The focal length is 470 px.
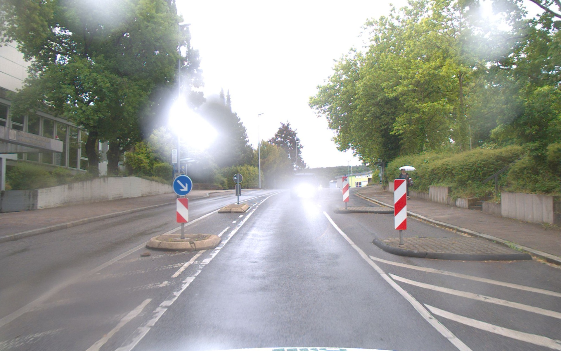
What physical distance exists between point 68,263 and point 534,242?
9.05m

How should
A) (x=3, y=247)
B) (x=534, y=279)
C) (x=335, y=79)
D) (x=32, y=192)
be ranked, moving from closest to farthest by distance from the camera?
(x=534, y=279) → (x=3, y=247) → (x=32, y=192) → (x=335, y=79)

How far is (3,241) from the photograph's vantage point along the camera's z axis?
1032 centimetres

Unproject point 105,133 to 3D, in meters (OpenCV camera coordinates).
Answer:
(-10.23, -2.10, 26.84)

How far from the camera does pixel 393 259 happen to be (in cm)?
950

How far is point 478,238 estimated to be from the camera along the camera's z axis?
34.1 ft

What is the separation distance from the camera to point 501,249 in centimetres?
896

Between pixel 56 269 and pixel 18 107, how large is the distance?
18.7 metres

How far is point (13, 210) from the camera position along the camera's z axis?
1931 cm

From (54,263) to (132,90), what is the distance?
17012mm

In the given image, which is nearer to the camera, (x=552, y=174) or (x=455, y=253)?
(x=455, y=253)

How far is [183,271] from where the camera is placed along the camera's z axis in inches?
294

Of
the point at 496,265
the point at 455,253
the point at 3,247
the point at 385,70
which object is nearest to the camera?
the point at 496,265

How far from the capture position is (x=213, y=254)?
361 inches

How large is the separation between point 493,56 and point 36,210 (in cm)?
1816

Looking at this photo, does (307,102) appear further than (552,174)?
Yes

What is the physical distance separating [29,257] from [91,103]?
19000 mm

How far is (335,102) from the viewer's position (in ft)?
129

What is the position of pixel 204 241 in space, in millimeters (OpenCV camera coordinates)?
(-1700, 1376, 9963)

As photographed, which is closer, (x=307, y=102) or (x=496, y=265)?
(x=496, y=265)

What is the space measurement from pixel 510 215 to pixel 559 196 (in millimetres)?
2456

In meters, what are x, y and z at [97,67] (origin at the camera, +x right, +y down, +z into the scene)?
(-9.04, -4.82, 22.70)

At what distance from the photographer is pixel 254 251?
10.1 metres
